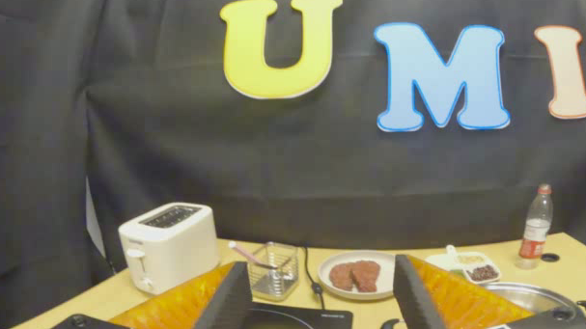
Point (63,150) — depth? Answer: The camera is 80.5 centimeters from point (63,150).
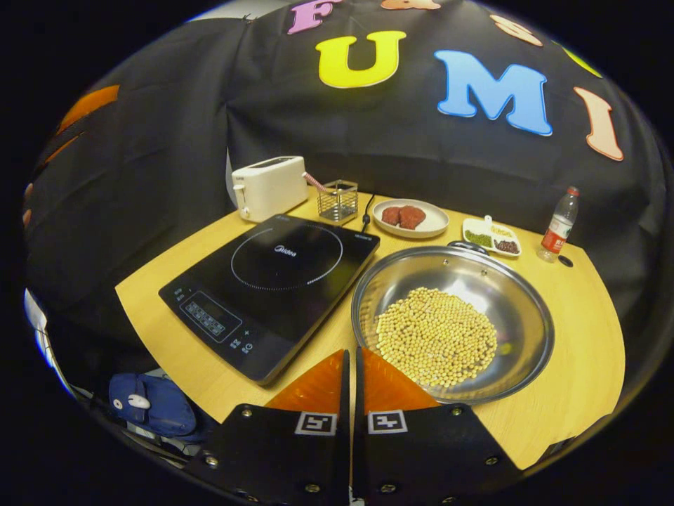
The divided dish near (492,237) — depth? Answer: The camera is 47.8 centimeters from the divided dish near (492,237).
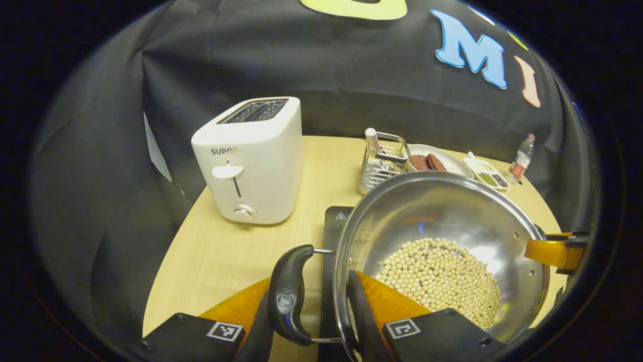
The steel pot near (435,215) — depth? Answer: The camera is 21.3 centimeters from the steel pot near (435,215).
